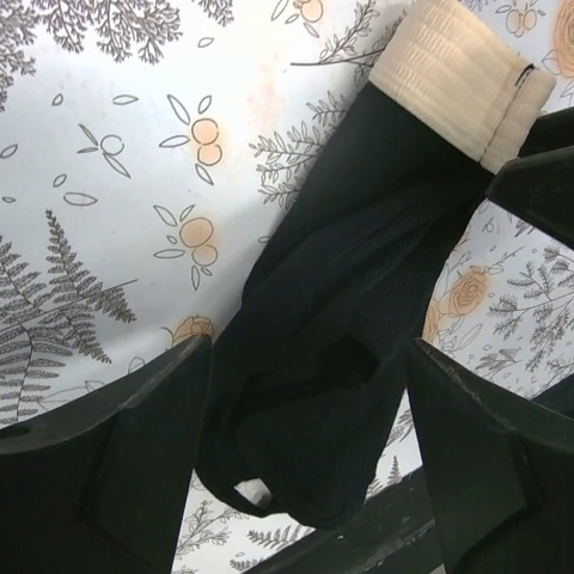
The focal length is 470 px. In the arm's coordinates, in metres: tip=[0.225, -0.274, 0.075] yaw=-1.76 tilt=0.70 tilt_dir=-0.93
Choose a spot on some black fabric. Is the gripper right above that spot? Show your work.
Black fabric: pixel (311, 376)
Going straight down, the gripper lands at: (266, 312)
Error right in the image ≈ 0.020 m
Error up in the image ≈ -0.034 m
Image right, in the arm's axes = (cos(yaw), sin(yaw)) = (cos(-1.76), sin(-1.76)) = (-0.188, -0.982)
Image up, in the arm's axes = (-sin(yaw), cos(yaw)) = (0.982, -0.188)
Move = error right * image right + error up * image up = 0.020 * (-0.188, -0.982) + (-0.034) * (0.982, -0.188) = (-0.037, -0.013) m
Goal = tip + move = (0.225, -0.274) + (-0.037, -0.013) = (0.188, -0.287) m
Length of the move = sqrt((-0.037)^2 + (-0.013)^2) = 0.039 m
Lined up (within 0.02 m)? 0.039 >= 0.02, so no
